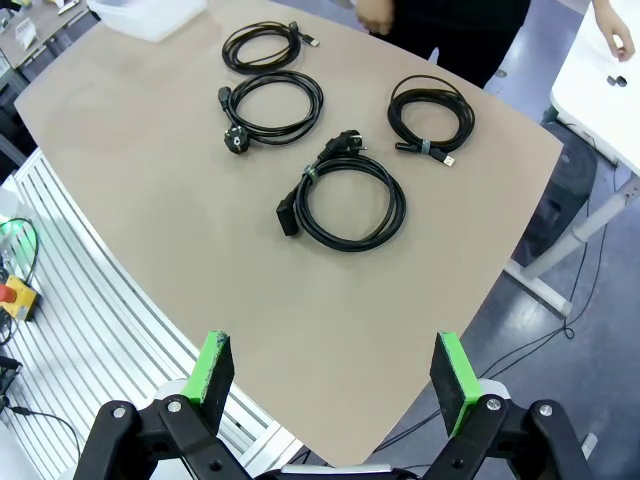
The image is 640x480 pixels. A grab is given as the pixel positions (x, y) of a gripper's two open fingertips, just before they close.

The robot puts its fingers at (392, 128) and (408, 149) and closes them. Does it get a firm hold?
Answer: No

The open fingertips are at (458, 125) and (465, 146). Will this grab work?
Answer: No

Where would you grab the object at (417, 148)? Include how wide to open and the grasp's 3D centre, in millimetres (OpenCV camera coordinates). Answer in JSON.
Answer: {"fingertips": [[450, 129], [473, 142]], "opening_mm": 40, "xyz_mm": [216, -172, 510]}

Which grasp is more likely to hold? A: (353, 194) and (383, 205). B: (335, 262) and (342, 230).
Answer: B

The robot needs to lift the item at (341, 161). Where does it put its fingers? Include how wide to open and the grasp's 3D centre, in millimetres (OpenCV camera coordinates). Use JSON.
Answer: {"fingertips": [[381, 198], [411, 198]], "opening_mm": 41, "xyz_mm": [101, -67, 478]}

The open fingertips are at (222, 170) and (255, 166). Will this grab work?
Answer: No

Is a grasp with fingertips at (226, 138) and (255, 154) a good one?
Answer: Yes

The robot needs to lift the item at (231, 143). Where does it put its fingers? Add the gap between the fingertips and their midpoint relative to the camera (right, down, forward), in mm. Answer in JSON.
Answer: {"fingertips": [[223, 154], [256, 139]], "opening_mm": 55, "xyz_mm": [-123, -154, 527]}

